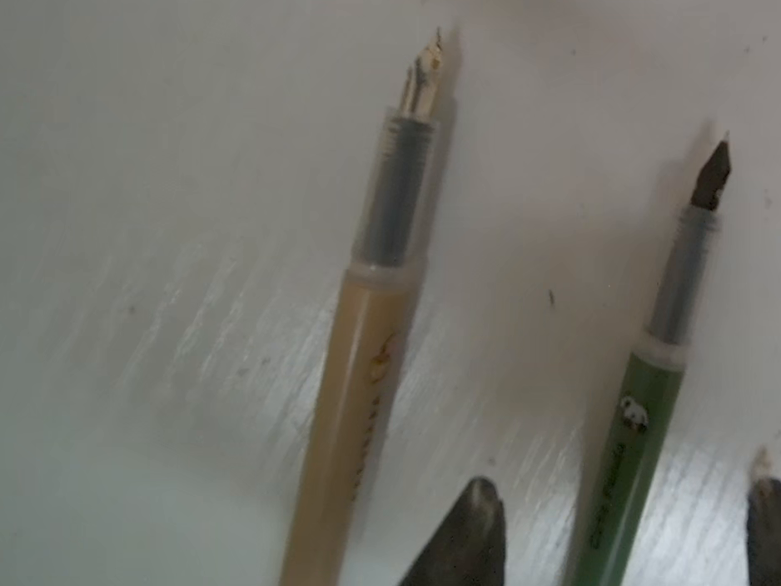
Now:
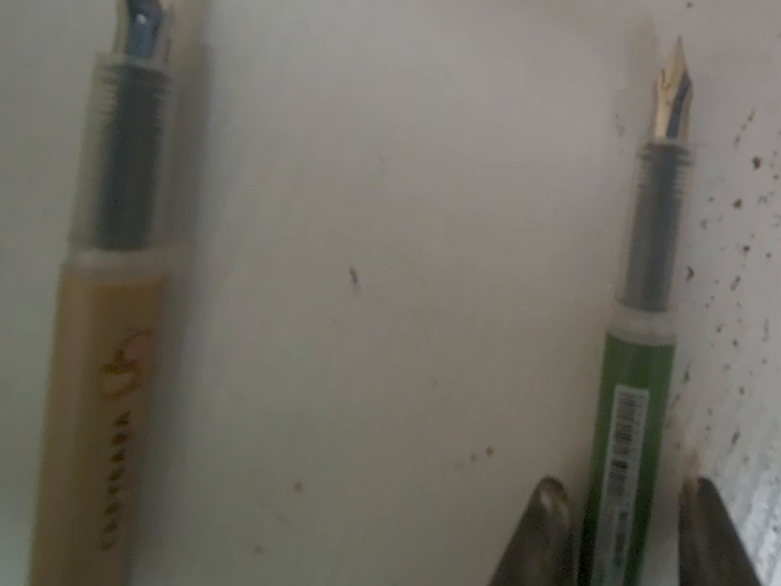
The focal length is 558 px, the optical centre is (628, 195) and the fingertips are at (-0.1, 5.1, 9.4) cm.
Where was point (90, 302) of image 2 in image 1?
[365, 305]
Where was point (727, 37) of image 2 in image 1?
out of view
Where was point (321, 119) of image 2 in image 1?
[539, 170]
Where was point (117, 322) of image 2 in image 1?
[384, 324]
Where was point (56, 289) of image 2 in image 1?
[339, 289]
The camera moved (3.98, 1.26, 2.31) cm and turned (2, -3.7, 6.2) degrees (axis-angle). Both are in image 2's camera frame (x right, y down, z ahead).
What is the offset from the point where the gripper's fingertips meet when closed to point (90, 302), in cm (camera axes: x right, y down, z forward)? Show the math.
In image 1: (365, 305)
Lens distortion: small
Without the rotation = (365, 305) rotated by (-2, 3.7, -6.2) degrees = (420, 348)
Parallax in x = 420 − 90 = 330 px
Pixels from centre = 420 − 628 = -208 px
Depth = (focal length × move right − pixels from centre × move ahead) ÷ parallax = (558 × 3.98 − (-208) × 2.31) ÷ 330 = (2220.84 − (-480.48)) ÷ 330 = 2701.32 ÷ 330 = 8.2 cm
Right of the camera = (x − centre x) × depth ÷ focal length = (90 − 628) × 8.2 ÷ 558 = -7.9 cm
Down from the camera = (y − centre y) × depth ÷ focal length = (302 − 195) × 8.2 ÷ 558 = 1.6 cm
From the fingertips = (right, down, depth) − fingertips = (-7.9, 1.6, 8.2) − (-0.1, 5.1, 9.4) = (-7.8, -3.5, -1.2) cm
Is that point where the fingertips would close? no
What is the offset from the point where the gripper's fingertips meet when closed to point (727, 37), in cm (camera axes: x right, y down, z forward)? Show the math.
In image 1: out of view, so can't triangulate
Depth by eye ≈ 9.8 cm
Right of the camera ≈ 1.7 cm
Down from the camera ≈ -2.6 cm
From the fingertips = (right, down, depth) − fingertips = (1.7, -2.6, 9.8) − (-0.1, 5.1, 9.4) = (1.8, -7.7, 0.4) cm
Is that point where the fingertips would close? no
